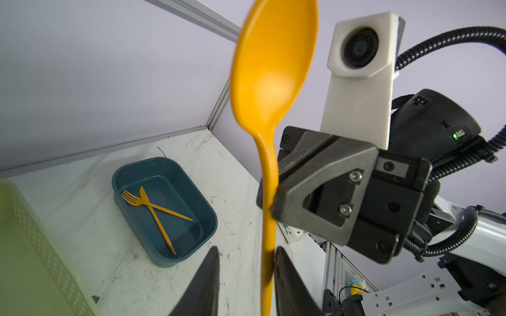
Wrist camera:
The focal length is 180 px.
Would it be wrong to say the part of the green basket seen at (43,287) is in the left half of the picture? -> no
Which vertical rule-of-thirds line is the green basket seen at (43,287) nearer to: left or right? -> left
